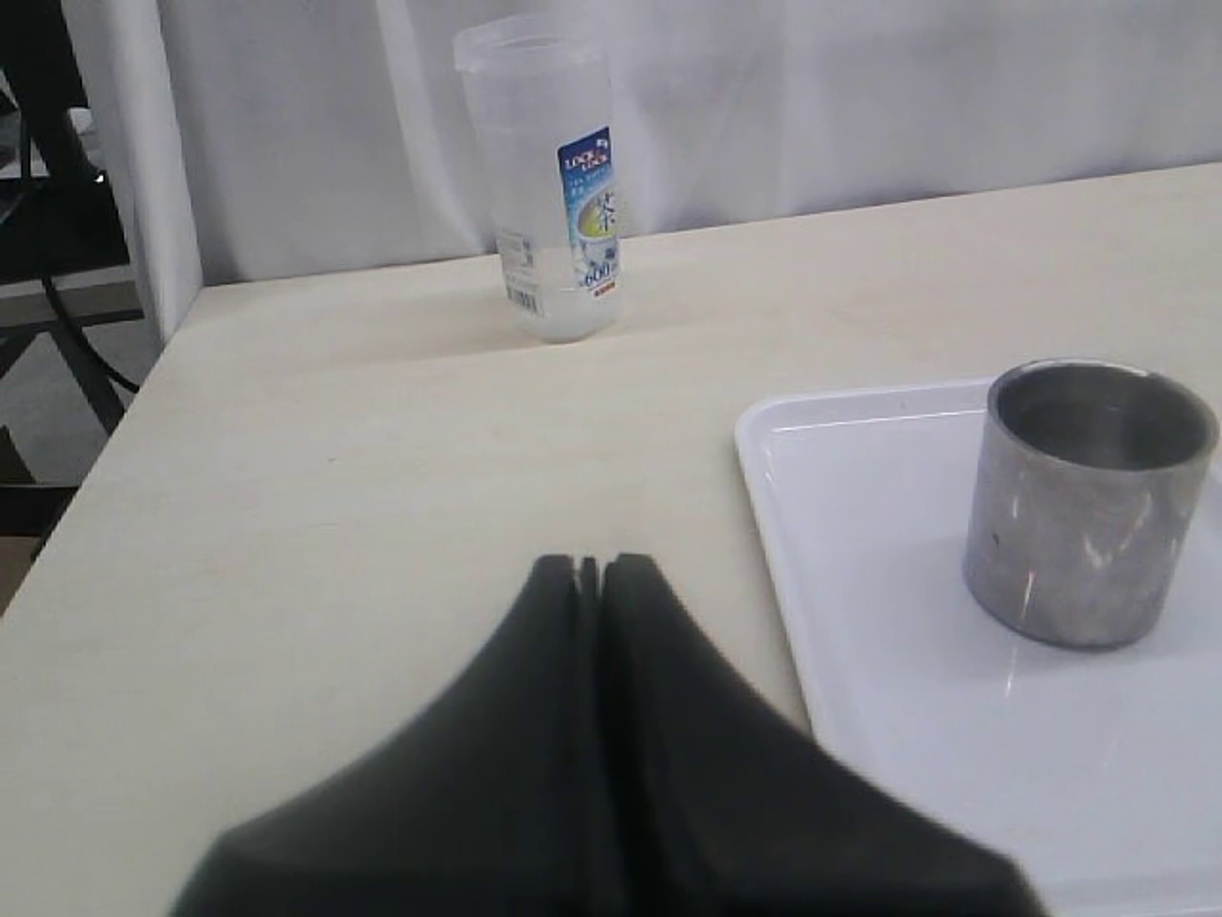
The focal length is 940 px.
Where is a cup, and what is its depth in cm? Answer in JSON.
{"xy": [1087, 501], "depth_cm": 31.6}
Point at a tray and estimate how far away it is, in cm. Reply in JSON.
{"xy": [860, 554], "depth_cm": 39.2}
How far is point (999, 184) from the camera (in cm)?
69.2
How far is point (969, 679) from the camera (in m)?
0.34
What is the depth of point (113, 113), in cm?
59.2
